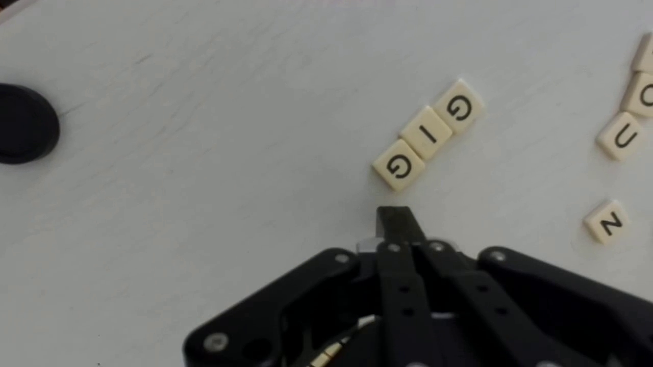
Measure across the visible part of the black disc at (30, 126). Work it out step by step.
Actual span ≈ 2.8 cm
Edge pixels: (30, 88), (30, 161)
Apparent span = 161 − 88 = 73 px
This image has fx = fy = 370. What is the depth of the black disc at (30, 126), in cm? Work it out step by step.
Distance = focal length × actual span / apparent span = 370 × 2.8 / 73 = 14.2 cm
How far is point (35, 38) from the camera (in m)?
0.144
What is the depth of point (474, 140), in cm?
18.0
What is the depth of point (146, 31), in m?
0.149
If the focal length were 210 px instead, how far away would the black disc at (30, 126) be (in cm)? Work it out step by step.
Distance = focal length × actual span / apparent span = 210 × 2.8 / 73 = 8.1 cm
